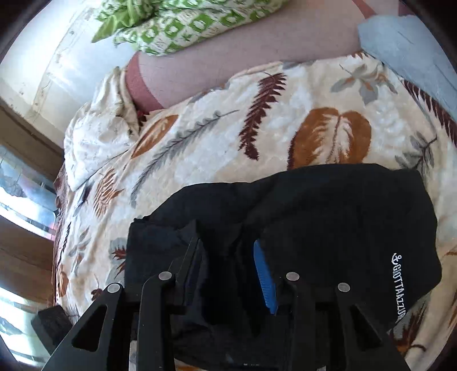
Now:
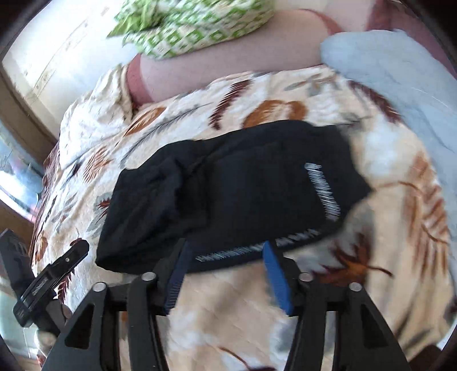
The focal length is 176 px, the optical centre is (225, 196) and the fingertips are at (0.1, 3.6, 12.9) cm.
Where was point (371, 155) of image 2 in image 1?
[444, 209]
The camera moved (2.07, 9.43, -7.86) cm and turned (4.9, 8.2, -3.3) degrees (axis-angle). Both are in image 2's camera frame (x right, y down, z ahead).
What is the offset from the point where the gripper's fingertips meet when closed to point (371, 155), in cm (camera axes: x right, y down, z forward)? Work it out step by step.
Match in image 1: (444, 209)
Lens distortion: too large to triangulate
Depth ≈ 18.5 cm
Right of the camera ≈ 21.2 cm
Down from the camera ≈ -5.9 cm
Offset = (right, down, depth) - fingertips = (21.2, -5.9, 18.5) - (0.1, 3.6, 12.9) = (21.1, -9.5, 5.6) cm
If I closed now, would that point be between the fingertips? no
